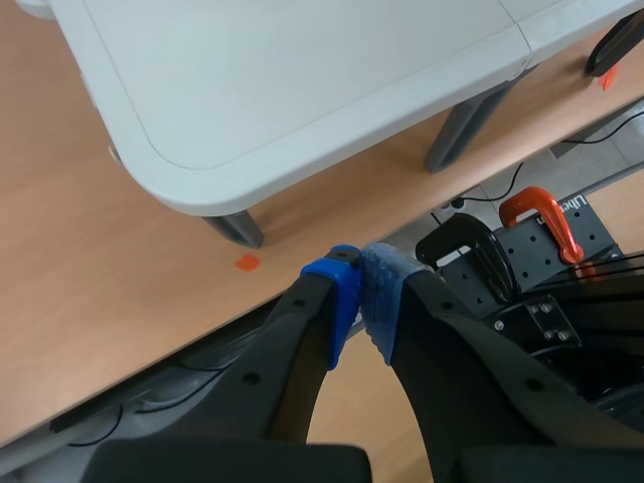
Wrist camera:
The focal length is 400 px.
What's the camera's distance to the point at column 220, row 43?

About 26.3 cm.

Which is farther away in this picture, the point at column 455, row 253 or the point at column 592, row 179?

The point at column 592, row 179.

Does the point at column 392, row 340 appear deeper in the image than the point at column 377, row 383? (Y/N)

N.

